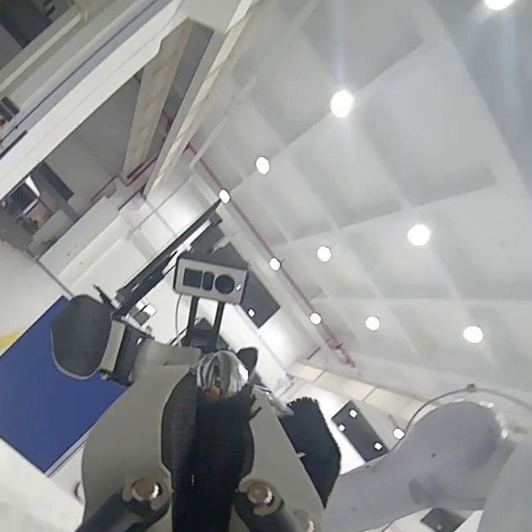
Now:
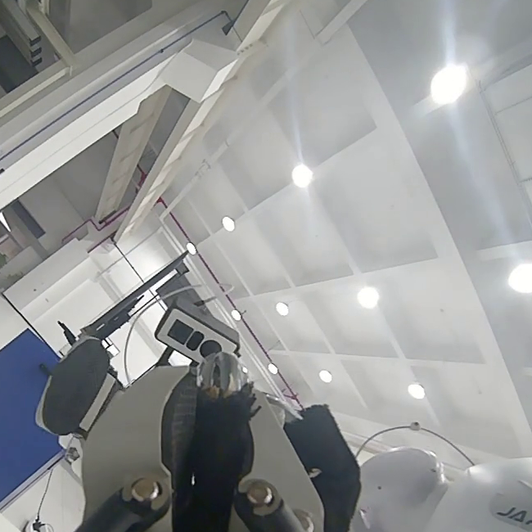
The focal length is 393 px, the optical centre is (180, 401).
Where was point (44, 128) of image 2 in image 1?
[63, 81]
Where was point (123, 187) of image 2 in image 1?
[149, 136]
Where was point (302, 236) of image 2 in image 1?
[344, 172]
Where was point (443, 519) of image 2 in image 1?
[510, 479]
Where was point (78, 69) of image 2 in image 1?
[93, 13]
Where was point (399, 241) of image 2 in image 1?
[453, 169]
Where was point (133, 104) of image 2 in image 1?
[153, 44]
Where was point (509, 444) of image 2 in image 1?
out of view
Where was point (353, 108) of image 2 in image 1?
[397, 21]
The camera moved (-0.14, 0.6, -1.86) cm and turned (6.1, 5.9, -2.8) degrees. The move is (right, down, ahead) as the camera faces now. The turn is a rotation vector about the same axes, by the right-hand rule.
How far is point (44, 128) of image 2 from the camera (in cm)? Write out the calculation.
In image 1: (63, 81)
Lens distortion: too large to triangulate
Estimated depth ≈ 411.3 cm
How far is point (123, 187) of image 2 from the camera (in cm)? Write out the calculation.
In image 1: (149, 136)
Lens distortion: too large to triangulate
Estimated depth ≈ 681.6 cm
